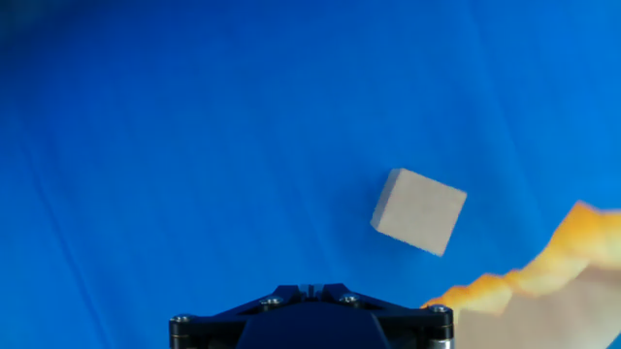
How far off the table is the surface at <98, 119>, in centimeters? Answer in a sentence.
It's 0.0 centimeters up.
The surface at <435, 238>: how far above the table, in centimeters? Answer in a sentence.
It's 6.1 centimeters up.
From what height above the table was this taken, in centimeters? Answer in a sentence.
It's 43.6 centimeters up.
